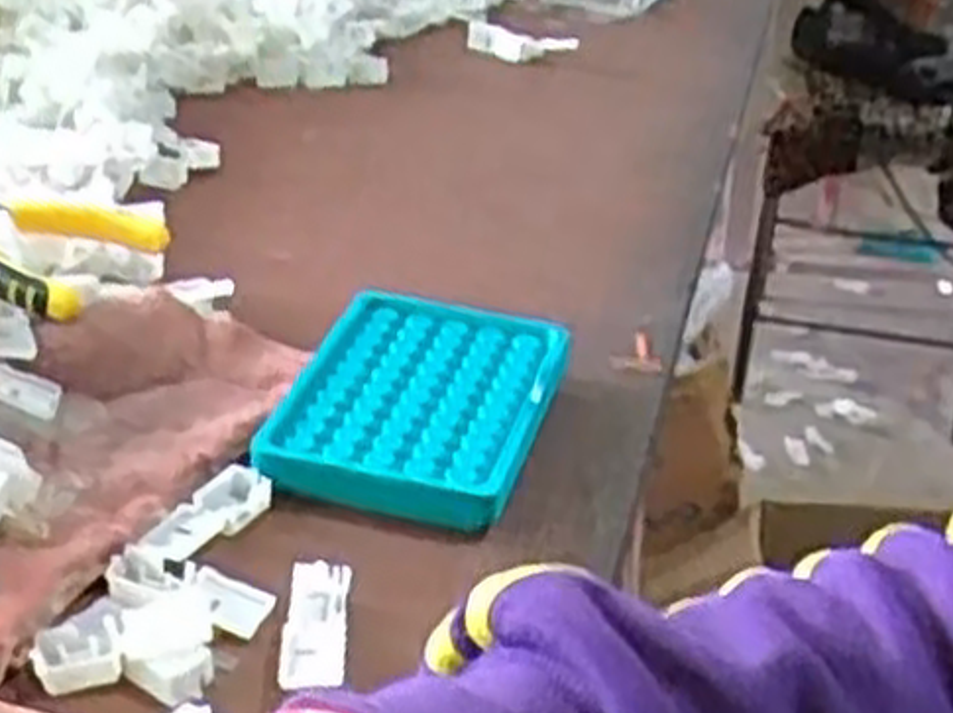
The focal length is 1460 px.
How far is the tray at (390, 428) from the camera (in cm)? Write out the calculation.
Opposite edges: (292, 383), (536, 439)
Physical size ≈ 10.0 cm
Apparent size = √((536 - 292)² + (439 - 383)²) = 250 px
Distance from the camera = focal length · physical size / apparent size = 1460 · 10.0 / 250 = 58.4 cm
